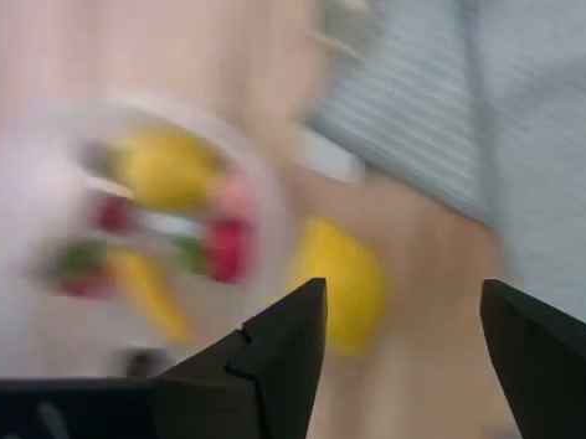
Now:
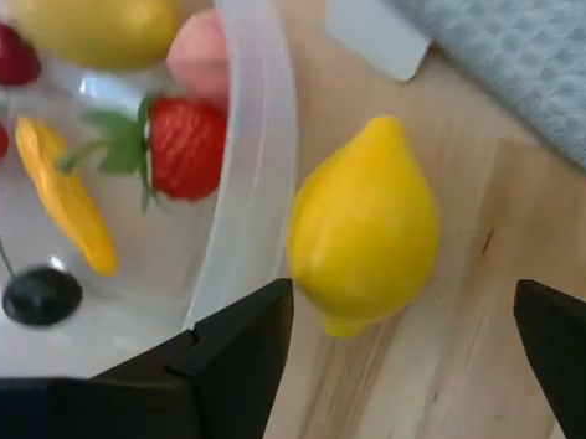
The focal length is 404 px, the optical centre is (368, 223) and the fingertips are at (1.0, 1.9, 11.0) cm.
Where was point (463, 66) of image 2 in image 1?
[386, 171]
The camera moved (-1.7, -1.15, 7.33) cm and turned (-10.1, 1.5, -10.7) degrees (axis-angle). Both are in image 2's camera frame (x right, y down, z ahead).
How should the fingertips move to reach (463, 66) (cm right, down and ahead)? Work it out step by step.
In image 1: (386, 171)
Lens distortion: small
Without the rotation = (386, 171) rotated by (10.1, -1.5, 10.7) degrees = (392, 100)
Disparity in x = 392 - 463 = -71 px
Pixels from centre = 392 - 368 = 24 px
Depth = (focal length * move right - pixels from centre * move ahead) / disparity = (404 * (-1.7) - 24 * 7.33) / (-71) = (-686.8 - 175.92) / (-71) = -862.72 / (-71) = 12.2 cm
Right of the camera = (x - centre x) * depth / focal length = (463 - 368) * 12.2 / 404 = 2.9 cm
Down from the camera = (y - centre y) * depth / focal length = (66 - 223) * 12.2 / 404 = -4.7 cm
Offset = (right, down, depth) - fingertips = (2.9, -4.7, 12.2) - (1.0, 1.9, 11.0) = (1.9, -6.6, 1.2) cm
Between the fingers? no
